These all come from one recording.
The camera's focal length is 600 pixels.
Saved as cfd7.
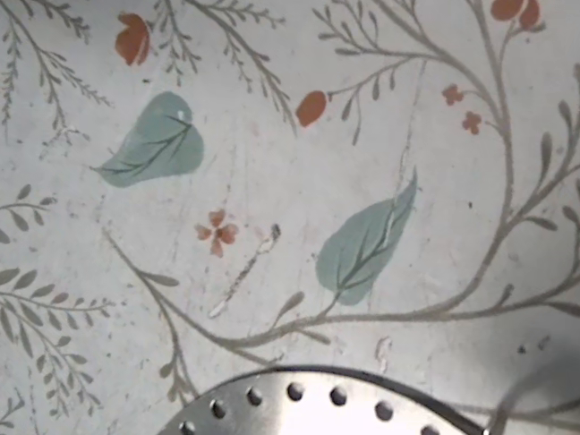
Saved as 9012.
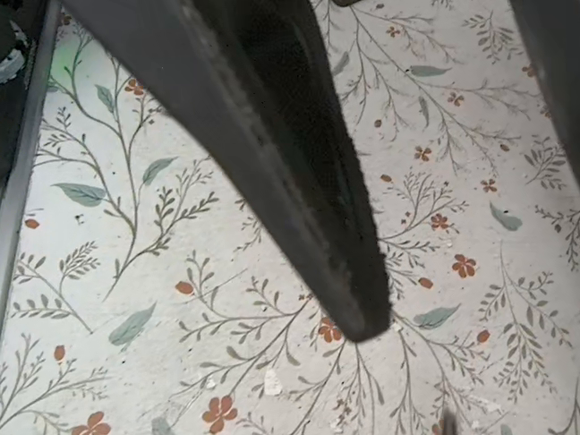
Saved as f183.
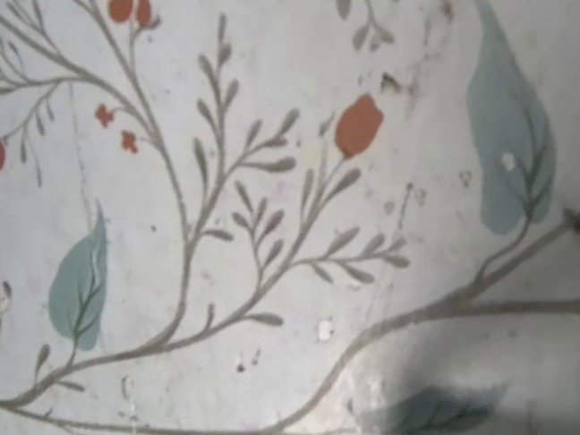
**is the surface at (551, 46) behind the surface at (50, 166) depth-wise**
no

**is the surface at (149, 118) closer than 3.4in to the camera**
no

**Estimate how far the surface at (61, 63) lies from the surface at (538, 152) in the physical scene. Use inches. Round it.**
4in

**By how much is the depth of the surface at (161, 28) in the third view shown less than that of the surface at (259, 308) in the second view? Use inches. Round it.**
11in

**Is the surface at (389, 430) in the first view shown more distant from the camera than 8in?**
no

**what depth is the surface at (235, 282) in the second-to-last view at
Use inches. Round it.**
16in

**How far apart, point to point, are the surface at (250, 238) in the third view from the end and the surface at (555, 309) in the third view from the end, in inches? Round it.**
3in

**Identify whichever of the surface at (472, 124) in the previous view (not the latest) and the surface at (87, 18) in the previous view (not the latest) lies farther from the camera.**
the surface at (472, 124) in the previous view (not the latest)

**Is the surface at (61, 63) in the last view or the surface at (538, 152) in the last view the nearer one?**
the surface at (538, 152) in the last view

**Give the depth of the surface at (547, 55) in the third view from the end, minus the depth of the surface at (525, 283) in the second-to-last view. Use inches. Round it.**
-11in

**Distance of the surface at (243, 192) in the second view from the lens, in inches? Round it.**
4in

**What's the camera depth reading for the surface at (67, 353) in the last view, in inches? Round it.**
6in

